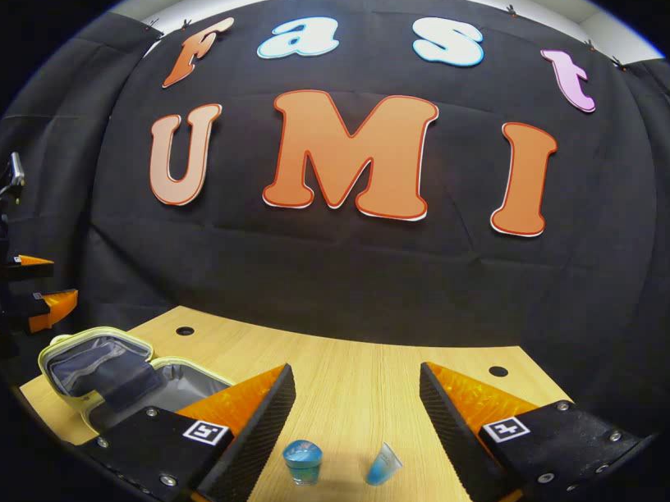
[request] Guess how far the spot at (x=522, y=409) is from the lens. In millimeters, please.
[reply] 68 mm.
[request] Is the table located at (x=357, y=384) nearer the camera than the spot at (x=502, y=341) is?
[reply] Yes.
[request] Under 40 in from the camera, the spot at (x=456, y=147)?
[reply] Yes.
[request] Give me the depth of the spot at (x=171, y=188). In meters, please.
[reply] Depth: 0.64 m.
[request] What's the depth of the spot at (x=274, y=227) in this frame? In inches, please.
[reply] 25 in.
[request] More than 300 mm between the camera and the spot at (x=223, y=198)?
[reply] Yes.
